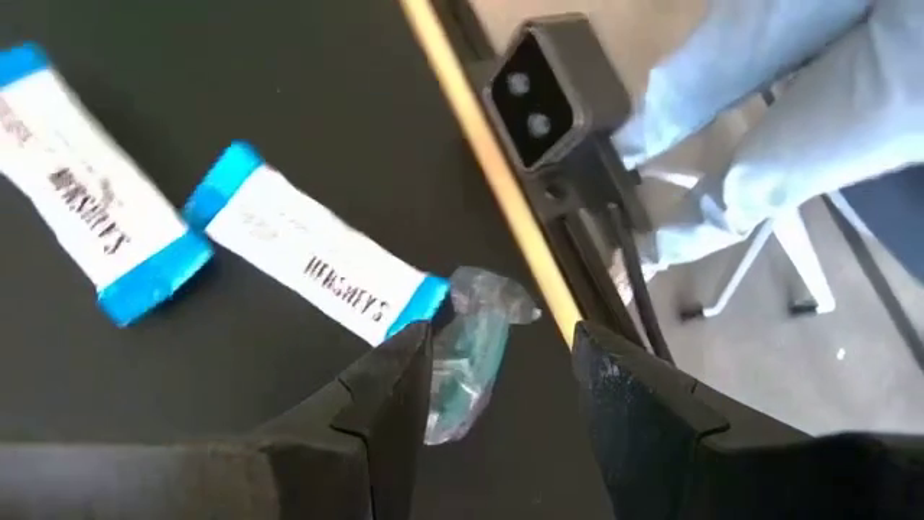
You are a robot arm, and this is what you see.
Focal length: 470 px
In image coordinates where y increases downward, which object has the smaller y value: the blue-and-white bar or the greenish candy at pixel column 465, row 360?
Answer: The blue-and-white bar.
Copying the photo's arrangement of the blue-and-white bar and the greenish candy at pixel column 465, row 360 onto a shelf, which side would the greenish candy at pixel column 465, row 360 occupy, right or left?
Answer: Right.
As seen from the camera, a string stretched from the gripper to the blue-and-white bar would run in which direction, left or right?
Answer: Left.
